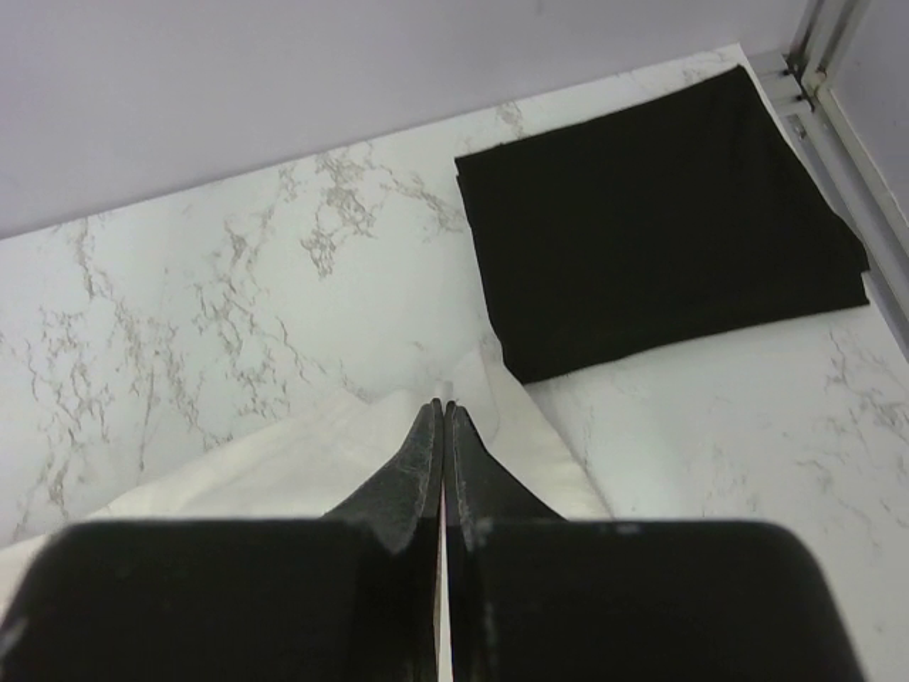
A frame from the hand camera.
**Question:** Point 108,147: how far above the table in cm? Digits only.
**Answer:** 6.2

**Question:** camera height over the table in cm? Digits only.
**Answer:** 35.0

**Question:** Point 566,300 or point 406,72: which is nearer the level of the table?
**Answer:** point 566,300

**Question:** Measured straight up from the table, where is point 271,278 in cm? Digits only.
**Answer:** 0.0

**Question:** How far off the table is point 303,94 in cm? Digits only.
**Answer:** 5.9

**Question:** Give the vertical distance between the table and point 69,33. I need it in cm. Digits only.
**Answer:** 15.5

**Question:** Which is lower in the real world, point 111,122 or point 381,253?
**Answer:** point 381,253

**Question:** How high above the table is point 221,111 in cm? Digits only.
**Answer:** 6.4

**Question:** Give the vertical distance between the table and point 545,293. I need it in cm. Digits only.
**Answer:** 1.6

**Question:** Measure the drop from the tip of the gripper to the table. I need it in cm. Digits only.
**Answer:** 21.1

